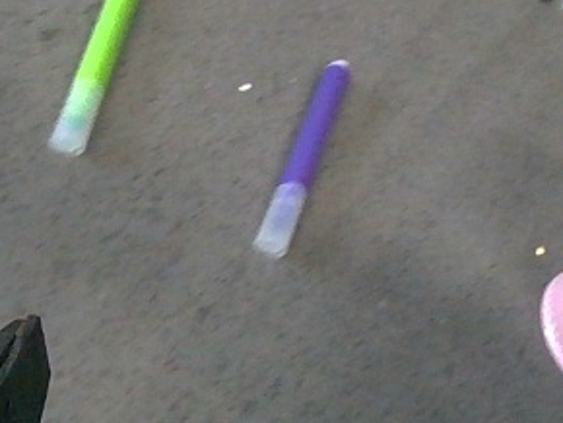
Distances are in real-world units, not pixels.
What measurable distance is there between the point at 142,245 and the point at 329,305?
0.09 metres

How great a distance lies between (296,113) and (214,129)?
52 millimetres

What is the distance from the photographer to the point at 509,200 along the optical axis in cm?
45.9

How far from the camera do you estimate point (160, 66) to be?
1.336 ft

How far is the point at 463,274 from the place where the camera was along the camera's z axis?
41.5 cm

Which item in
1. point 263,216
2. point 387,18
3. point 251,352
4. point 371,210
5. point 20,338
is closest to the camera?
point 20,338

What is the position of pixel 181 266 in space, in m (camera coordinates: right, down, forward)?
(-0.045, 0.025, 0.351)

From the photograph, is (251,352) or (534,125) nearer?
(251,352)

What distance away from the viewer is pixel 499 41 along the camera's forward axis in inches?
21.18

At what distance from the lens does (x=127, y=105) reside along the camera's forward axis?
385 mm

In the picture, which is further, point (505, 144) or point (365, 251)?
point (505, 144)

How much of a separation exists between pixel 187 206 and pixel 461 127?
0.639 feet

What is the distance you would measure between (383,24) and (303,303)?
8.56 inches

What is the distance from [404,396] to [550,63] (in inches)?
11.82

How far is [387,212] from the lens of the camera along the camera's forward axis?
16.42 inches

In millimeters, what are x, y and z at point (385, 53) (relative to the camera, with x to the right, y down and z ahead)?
(65, -100, 484)

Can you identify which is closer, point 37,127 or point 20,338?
point 20,338

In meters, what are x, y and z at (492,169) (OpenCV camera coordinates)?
(0.127, -0.025, 0.467)

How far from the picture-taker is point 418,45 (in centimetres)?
50.1

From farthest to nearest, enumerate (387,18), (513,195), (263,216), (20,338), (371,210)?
(387,18) → (513,195) → (371,210) → (263,216) → (20,338)

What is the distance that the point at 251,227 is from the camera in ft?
1.24

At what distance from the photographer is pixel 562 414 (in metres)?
0.39

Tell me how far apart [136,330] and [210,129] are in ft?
0.39
